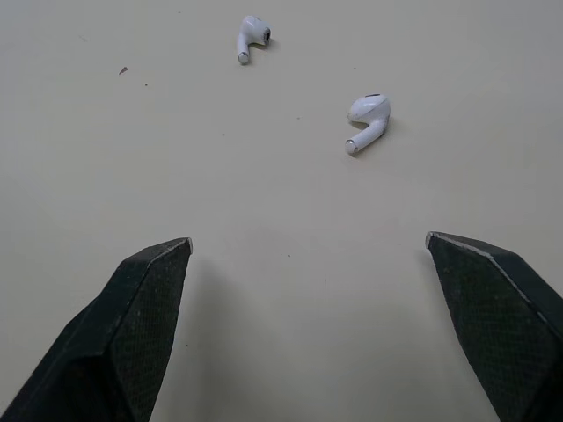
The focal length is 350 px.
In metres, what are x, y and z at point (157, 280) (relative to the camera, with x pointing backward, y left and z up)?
(-0.076, 0.028, -0.016)

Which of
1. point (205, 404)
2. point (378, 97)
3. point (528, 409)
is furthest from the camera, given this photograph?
point (378, 97)

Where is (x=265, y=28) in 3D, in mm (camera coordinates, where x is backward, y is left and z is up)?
(-177, 9, 96)

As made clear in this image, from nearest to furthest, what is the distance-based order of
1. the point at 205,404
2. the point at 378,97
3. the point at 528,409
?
1. the point at 528,409
2. the point at 205,404
3. the point at 378,97

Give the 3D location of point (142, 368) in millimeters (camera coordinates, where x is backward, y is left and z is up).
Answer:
(-66, 27, -31)

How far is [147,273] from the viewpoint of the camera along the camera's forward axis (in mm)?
71

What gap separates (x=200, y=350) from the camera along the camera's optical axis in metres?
0.09

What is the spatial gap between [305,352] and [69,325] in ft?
0.19

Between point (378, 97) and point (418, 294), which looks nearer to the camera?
point (418, 294)

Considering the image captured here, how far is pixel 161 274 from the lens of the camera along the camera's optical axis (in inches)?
3.08

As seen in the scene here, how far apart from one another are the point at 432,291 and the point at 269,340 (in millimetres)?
49

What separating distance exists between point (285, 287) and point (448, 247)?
48 mm

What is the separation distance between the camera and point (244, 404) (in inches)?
3.41

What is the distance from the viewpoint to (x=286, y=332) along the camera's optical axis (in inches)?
3.84

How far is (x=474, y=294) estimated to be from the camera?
3.04 inches

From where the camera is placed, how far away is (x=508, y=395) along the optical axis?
0.217 ft

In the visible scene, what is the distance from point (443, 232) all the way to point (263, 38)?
0.14m

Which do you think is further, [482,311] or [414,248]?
[414,248]

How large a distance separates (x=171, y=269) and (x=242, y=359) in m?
0.03

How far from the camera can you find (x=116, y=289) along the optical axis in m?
0.07

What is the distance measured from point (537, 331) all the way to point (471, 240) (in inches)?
1.25

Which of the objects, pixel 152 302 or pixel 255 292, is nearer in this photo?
pixel 152 302

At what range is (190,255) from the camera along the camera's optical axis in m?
0.10
